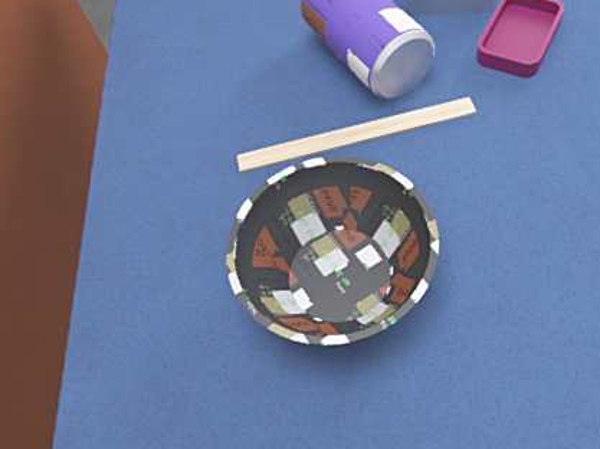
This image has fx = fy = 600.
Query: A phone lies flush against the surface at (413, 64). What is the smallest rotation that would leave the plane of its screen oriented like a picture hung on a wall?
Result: 0°
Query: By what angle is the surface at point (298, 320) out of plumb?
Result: 35°
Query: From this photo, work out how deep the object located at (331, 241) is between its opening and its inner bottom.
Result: 4.9 centimeters
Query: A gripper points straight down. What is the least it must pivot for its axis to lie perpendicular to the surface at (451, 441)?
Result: 0°
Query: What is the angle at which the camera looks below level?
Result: 58°
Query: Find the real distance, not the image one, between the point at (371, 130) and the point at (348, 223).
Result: 9.6 centimeters
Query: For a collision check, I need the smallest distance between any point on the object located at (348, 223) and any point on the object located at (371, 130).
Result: 6.2 centimeters
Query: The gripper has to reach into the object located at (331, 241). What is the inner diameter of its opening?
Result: 13.2 centimeters
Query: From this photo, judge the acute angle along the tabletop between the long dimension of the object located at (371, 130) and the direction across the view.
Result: 11°
